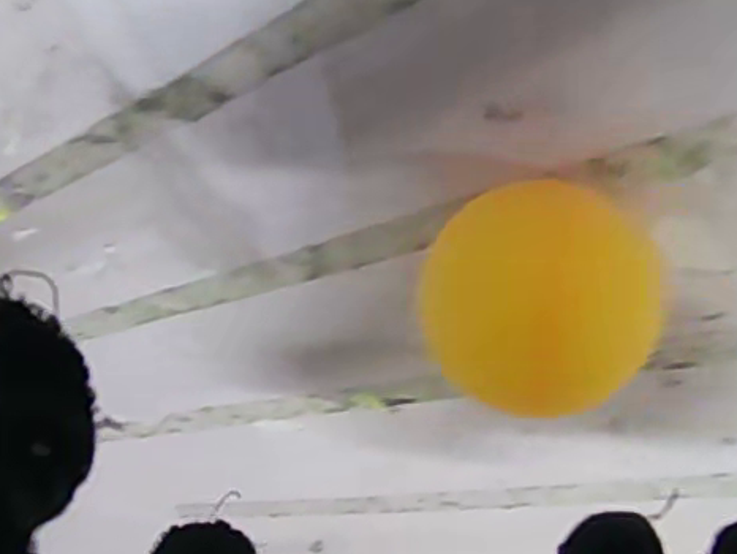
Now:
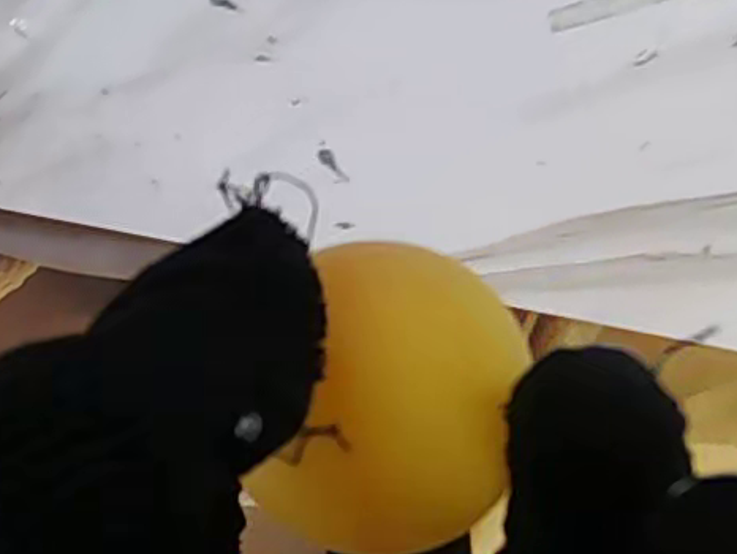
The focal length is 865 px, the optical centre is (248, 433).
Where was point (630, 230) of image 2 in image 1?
out of view
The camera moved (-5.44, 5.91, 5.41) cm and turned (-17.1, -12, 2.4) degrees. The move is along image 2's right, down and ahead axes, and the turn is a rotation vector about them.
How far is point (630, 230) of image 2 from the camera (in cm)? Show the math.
Same point in image 1: out of view, so can't triangulate
Estimated depth ≈ 34.5 cm
